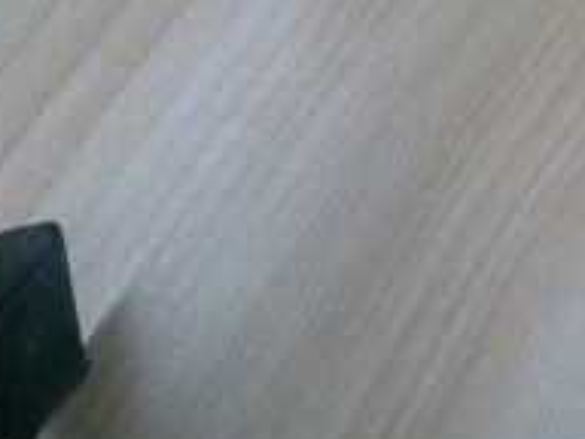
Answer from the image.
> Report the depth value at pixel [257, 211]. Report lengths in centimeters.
10.7cm
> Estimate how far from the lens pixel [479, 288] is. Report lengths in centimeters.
9.8cm
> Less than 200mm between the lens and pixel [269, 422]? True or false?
true
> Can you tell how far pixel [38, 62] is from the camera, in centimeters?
12.4cm
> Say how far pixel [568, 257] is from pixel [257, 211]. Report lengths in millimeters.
49mm
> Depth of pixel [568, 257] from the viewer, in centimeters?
9.9cm
